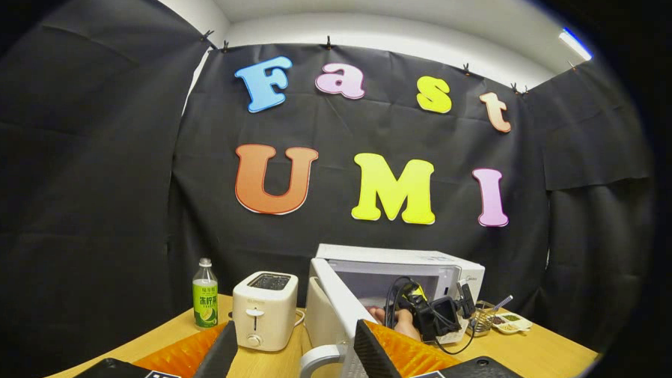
**Question:** Which one is closer to the lens, the whisk-like utensil at 487,314 or the green-labelled bottle at 205,295, in this image?
**Answer:** The green-labelled bottle.

**Question:** Find the distance between the white microwave at 419,263 and the camera. (Unit: centimetres)
**Answer:** 49.0 cm.

**Question:** i need the depth for the white toaster at 266,310
(Unit: centimetres)
**Answer:** 37.9 cm.

**Question:** depth of the point at 448,277
(Unit: centimetres)
**Answer:** 46.9 cm.

**Question:** Using depth, how far is the point at 128,122 from the whisk-like utensil at 487,314, in centimetres?
**Answer:** 133.3 cm.

**Question:** Along the viewing direction, how far away is the point at 128,122, in centimetres?
**Answer:** 56.2 cm.

